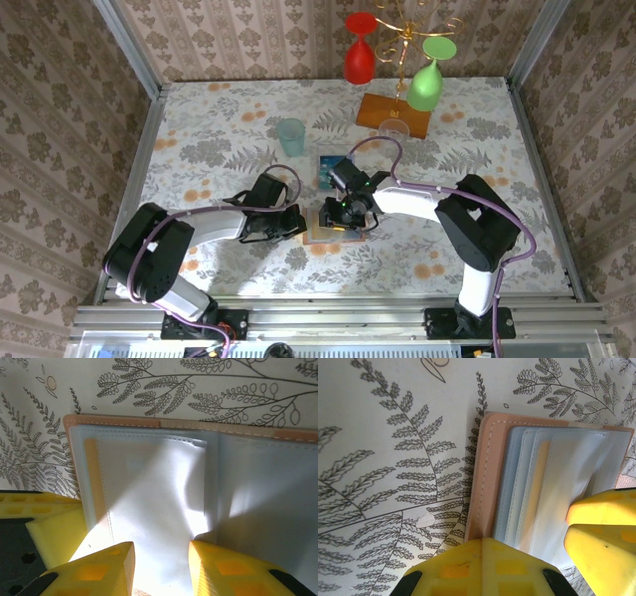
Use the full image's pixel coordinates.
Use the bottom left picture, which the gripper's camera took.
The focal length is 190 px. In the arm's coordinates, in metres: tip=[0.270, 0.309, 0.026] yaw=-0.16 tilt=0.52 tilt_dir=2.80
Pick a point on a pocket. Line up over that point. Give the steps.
Pocket: at (90, 472)
Going straight down, the gripper lands at: (169, 541)
Error right in the picture ≈ -0.048 m
Error up in the picture ≈ 0.031 m
Picture right, in the arm's axes = (cos(yaw), sin(yaw)) = (cos(-0.16), sin(-0.16)) = (0.987, -0.159)
Picture up, in the arm's axes = (-sin(yaw), cos(yaw)) = (0.159, 0.987)
Move = error right * picture right + error up * picture up = -0.048 * (0.987, -0.159) + 0.031 * (0.159, 0.987) = (-0.042, 0.038) m
New position = tip + move = (0.270, 0.309) + (-0.042, 0.038) = (0.228, 0.347) m
Distance to move = sqrt((-0.042)^2 + 0.038^2) = 0.057 m
Lined up before moving (within 0.02 m)? 0.057 >= 0.02, so no
